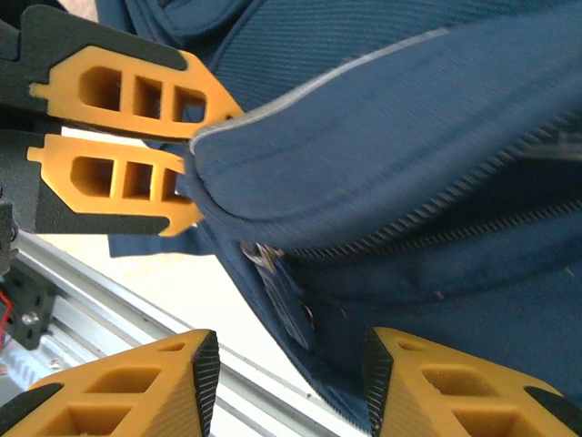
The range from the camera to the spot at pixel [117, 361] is 0.07 meters.
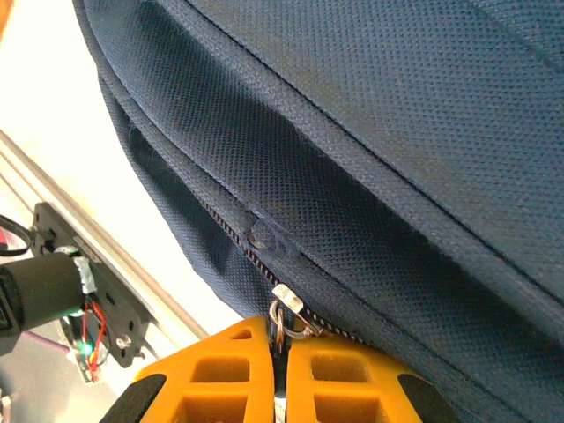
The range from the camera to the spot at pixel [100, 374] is 0.35 meters.
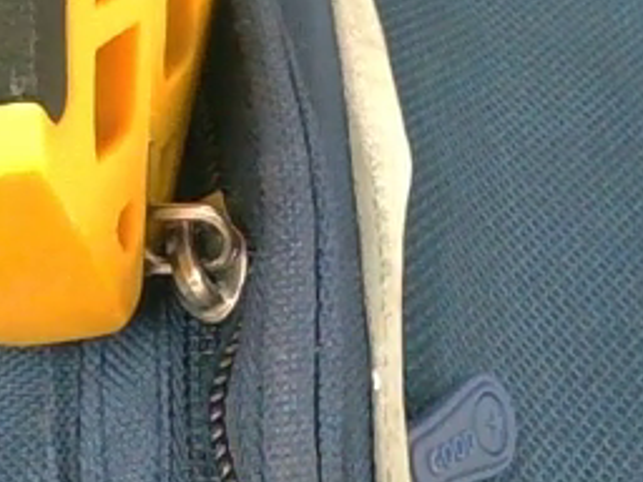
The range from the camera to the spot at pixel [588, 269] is 0.15 meters.
